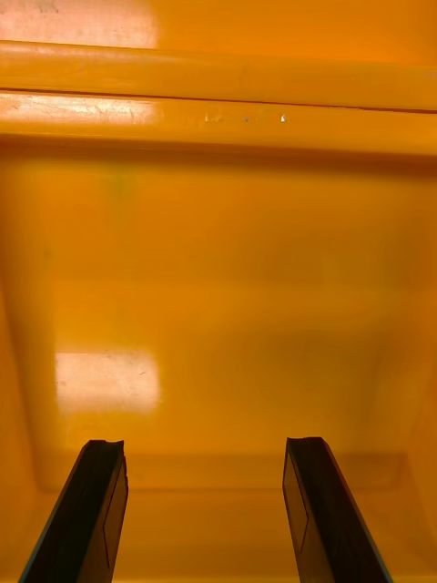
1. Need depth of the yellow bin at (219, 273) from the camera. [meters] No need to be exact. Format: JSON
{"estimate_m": 0.23}
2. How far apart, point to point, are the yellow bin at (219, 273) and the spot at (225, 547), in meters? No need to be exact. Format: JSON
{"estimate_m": 0.20}
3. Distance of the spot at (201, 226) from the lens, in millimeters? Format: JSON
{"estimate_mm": 216}
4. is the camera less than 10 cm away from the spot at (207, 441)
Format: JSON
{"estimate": false}
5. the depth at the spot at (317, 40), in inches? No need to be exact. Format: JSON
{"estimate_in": 7}
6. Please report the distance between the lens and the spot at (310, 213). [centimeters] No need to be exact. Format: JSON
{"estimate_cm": 22}
